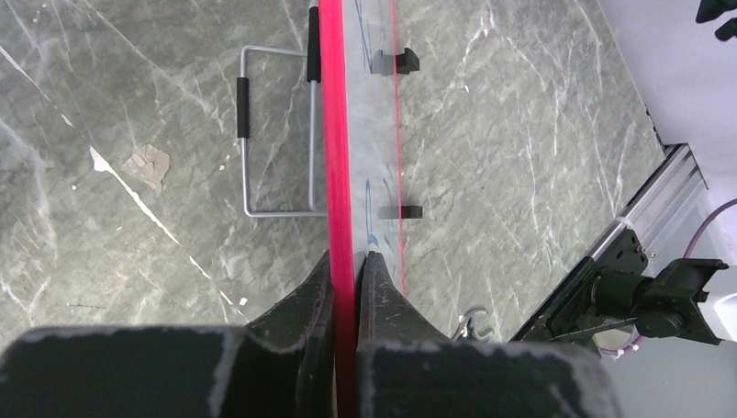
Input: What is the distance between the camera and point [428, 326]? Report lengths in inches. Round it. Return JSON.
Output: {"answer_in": 3}
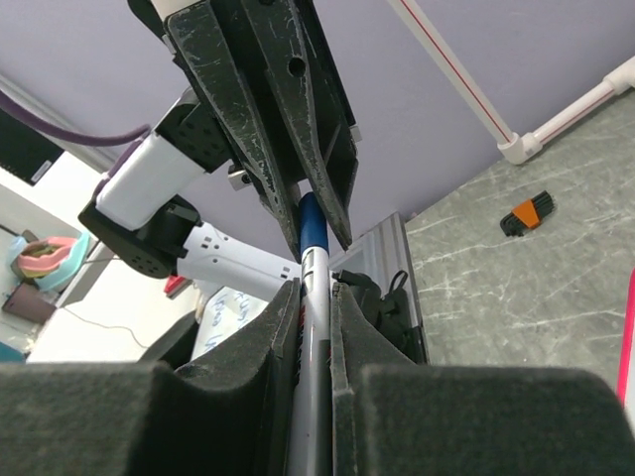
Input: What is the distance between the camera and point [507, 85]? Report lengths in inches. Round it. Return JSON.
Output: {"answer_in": 26}
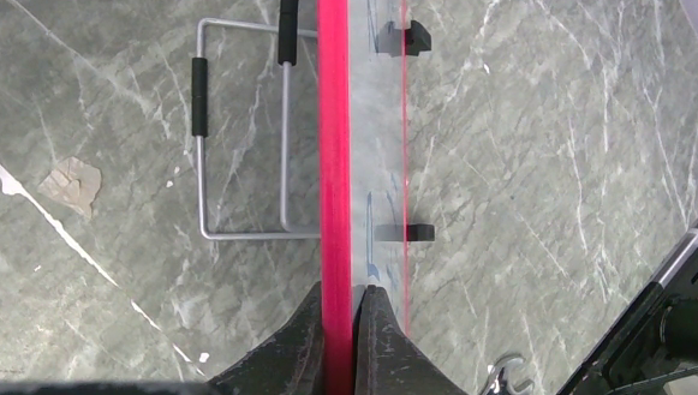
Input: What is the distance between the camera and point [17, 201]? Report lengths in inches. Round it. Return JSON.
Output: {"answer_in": 13}
